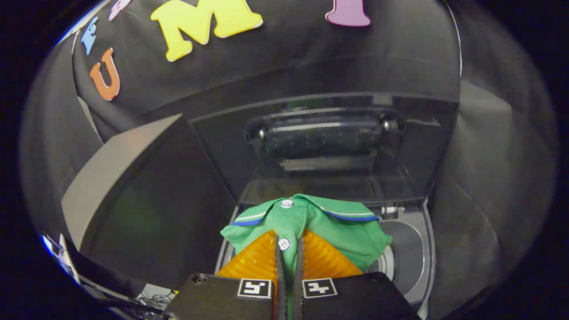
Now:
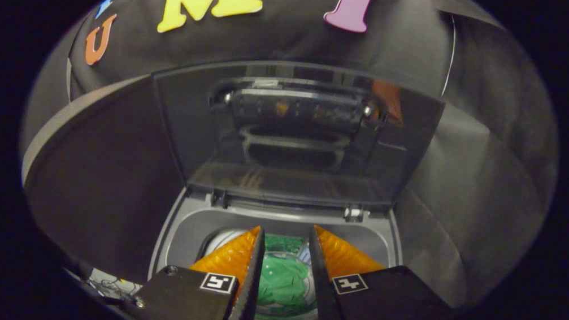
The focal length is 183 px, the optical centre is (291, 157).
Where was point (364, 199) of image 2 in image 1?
[398, 197]
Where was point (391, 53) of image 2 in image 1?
[400, 41]
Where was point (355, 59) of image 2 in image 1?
[369, 52]
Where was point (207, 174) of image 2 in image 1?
[253, 193]
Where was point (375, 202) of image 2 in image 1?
[408, 198]
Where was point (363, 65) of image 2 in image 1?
[378, 57]
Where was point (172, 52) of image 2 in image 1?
[190, 77]
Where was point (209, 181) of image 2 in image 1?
[257, 198]
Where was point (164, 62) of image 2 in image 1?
[185, 88]
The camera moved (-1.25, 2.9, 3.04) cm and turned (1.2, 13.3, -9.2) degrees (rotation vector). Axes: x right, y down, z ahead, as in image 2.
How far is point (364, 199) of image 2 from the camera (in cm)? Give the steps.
Match in image 1: (398, 197)
Lens distortion: too large to triangulate
Depth ≈ 25.5 cm
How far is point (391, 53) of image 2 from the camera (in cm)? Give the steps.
Match in image 1: (400, 41)
Lens distortion: too large to triangulate
Depth ≈ 43.4 cm
